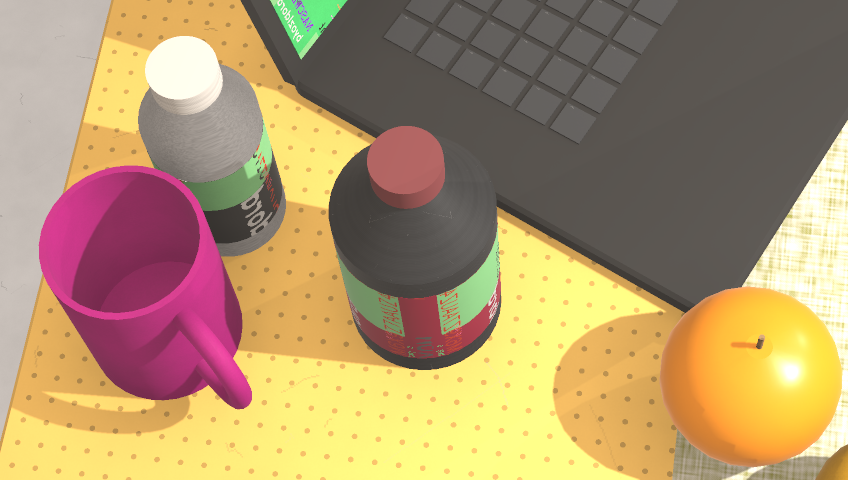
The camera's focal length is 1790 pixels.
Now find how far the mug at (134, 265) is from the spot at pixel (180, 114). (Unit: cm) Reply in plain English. The vector from the spot at pixel (180, 114) to the mug at (134, 265) has a length of 11.8 centimeters.
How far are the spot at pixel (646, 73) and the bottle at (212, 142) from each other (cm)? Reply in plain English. The spot at pixel (646, 73) and the bottle at (212, 142) sit about 22.4 centimeters from each other.
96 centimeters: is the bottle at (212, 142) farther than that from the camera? Nope
